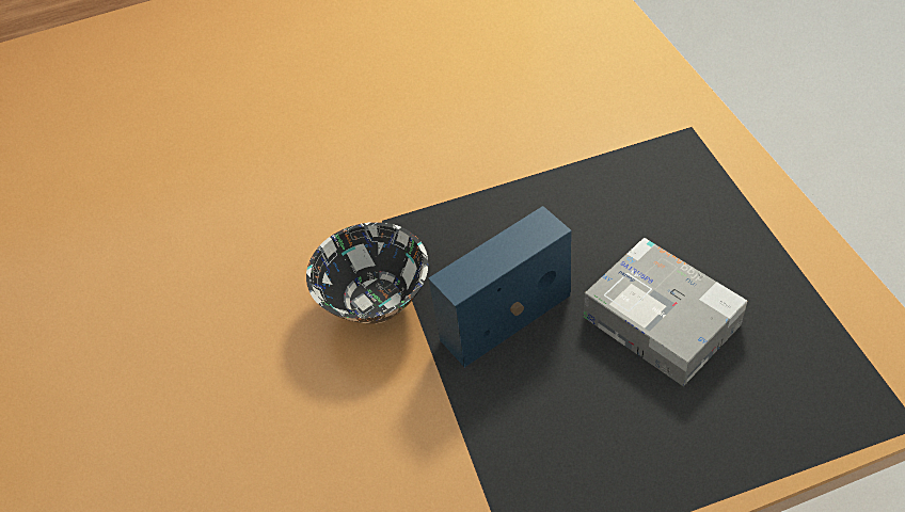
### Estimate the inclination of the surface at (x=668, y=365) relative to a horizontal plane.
~90 degrees

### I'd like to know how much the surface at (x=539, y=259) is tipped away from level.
~89 degrees

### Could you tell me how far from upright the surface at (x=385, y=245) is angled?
~30 degrees

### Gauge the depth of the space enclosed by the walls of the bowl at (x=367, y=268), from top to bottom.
~5 cm

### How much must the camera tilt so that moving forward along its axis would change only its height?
~40 degrees

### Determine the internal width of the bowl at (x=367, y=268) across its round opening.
~12 cm

